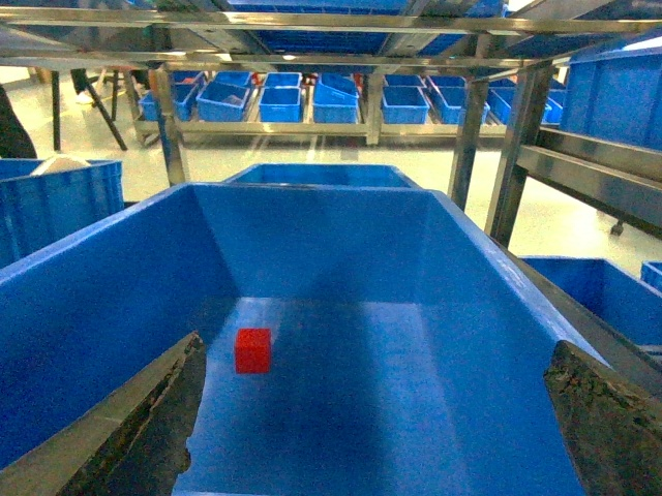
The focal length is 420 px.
L/R offset to the block from the tips? Measure in mm.
105 mm to the left
Robot, how far up or down in your own frame do you need to shift to line up with the block? Measure in mm.
235 mm down
Given the gripper's current pointing direction, how far ahead of the fingertips is the block? Measure in mm.
248 mm
